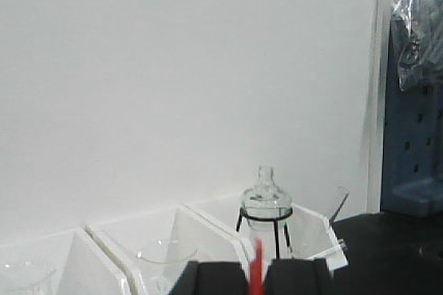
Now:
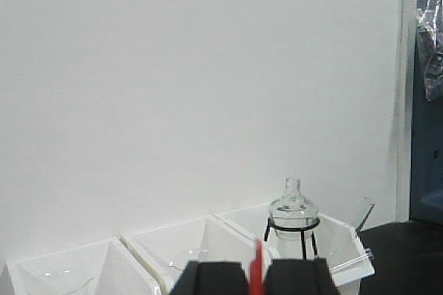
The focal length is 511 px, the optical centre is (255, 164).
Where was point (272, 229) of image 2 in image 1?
[244, 219]
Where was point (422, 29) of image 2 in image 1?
[397, 17]
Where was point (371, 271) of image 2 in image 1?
[345, 262]
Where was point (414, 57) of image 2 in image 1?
[388, 46]
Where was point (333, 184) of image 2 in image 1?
[306, 174]
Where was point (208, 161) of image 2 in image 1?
[178, 150]
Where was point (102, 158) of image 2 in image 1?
[66, 145]
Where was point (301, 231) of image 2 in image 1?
[274, 221]
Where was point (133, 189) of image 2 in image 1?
[99, 178]
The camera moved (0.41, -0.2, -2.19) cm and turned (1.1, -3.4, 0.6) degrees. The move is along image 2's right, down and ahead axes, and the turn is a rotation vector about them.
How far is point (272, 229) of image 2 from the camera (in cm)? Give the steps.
In image 1: (244, 219)
Lens distortion: small
Without the rotation = (244, 219) rotated by (-1.1, 3.4, -0.6) degrees = (275, 229)
Disparity in x = 275 - 272 = 3 px, too small to triangulate
Estimated depth ≈ 79.2 cm
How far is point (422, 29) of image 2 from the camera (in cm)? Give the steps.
In image 1: (397, 17)
Lens distortion: small
Without the rotation = (397, 17) rotated by (-1.1, 3.4, -0.6) degrees = (428, 23)
Disparity in x = 428 - 422 = 6 px, too small to triangulate
Estimated depth ≈ 99.3 cm
